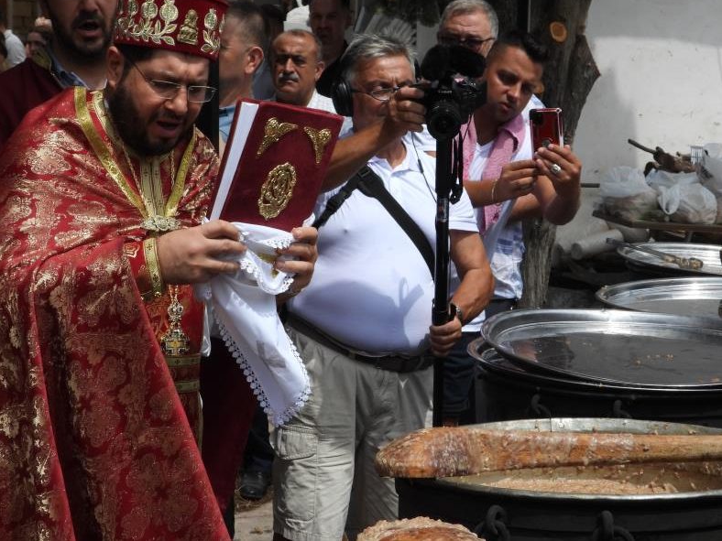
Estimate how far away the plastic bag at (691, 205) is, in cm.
696.9
